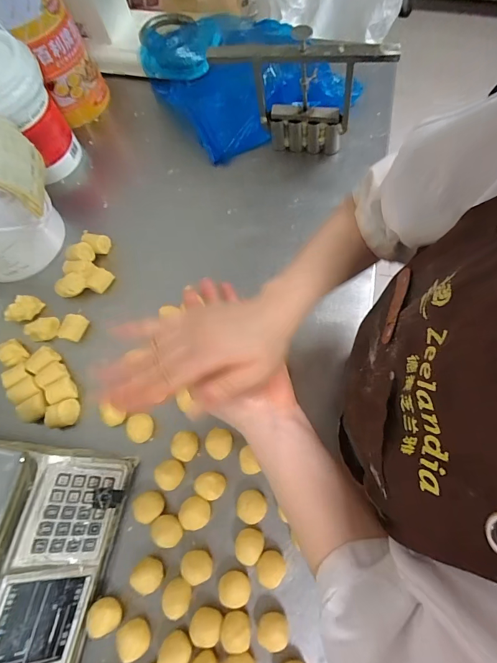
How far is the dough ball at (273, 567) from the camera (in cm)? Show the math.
Edges: (271, 549), (271, 589)
Actual size: about 5.8 cm
Apparent size = 589 - 549 = 40 px
Focal length: about 350 px
Depth = focal length * actual size / apparent size = 350 * 5.8 / 40 = 50.8 cm
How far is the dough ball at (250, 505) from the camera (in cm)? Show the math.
Edges: (251, 489), (251, 525)
Actual size: about 5.4 cm
Apparent size = 525 - 489 = 36 px
Depth = focal length * actual size / apparent size = 350 * 5.4 / 36 = 52.5 cm
